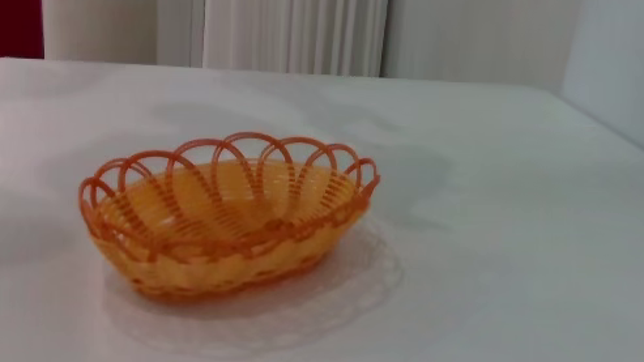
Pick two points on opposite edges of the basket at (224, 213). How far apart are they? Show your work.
True size ≈ 16.1 cm
Edge pixels: (94, 244), (379, 180)
Apparent size = √((379 − 94)² + (244 − 180)²) = 292 px
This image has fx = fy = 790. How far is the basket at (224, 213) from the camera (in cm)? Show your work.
Distance = focal length × true size / apparent size = 790 × 16.1 / 292 = 43.6 cm
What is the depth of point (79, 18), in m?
2.154
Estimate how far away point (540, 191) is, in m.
0.606
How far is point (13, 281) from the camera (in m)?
0.389
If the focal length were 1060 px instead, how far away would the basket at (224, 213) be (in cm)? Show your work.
Distance = focal length × true size / apparent size = 1060 × 16.1 / 292 = 58.4 cm
